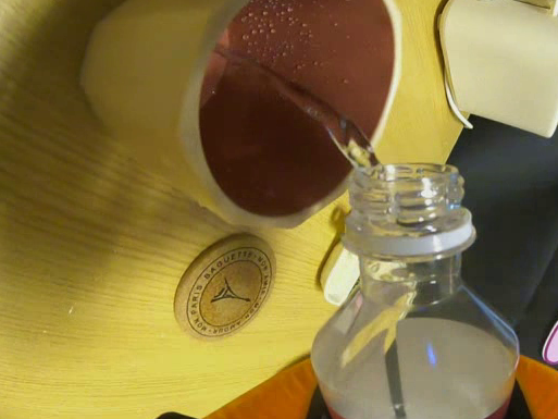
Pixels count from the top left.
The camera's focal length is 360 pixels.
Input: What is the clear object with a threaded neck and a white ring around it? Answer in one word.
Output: Bottle
Input: Can you measure the round wooden coaster @ (224, 286) to the spot @ (513, 56) in cm? Leave out the unit.
Output: 35.6
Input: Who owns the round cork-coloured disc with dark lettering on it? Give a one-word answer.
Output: Unknown
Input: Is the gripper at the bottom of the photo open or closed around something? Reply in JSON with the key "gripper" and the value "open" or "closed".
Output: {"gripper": "closed"}
Input: Let me check the distance from the point at (250, 327) to the point at (166, 347). [cm] Leave out the unit.
Output: 10.1
